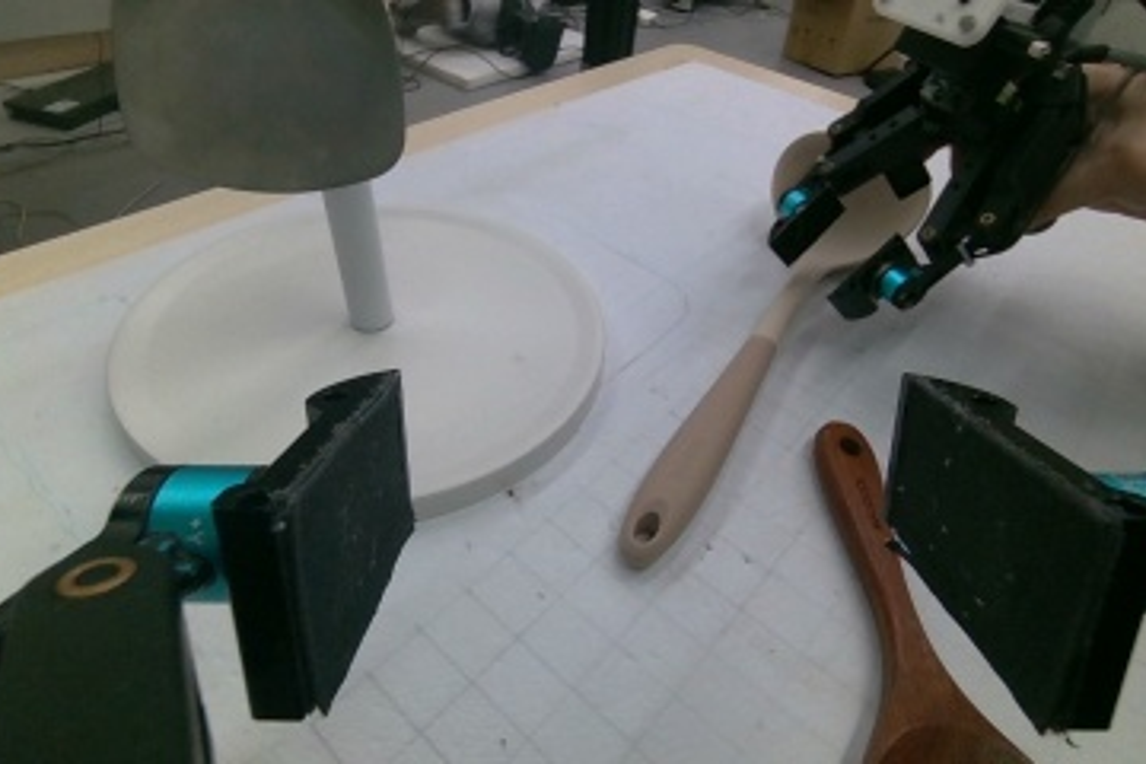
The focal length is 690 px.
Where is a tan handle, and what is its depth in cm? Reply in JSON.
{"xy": [679, 479], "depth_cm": 25.2}
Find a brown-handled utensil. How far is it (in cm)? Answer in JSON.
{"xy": [934, 730], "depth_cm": 19.5}
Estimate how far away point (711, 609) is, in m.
0.232
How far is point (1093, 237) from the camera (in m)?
0.464
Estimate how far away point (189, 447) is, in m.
0.247
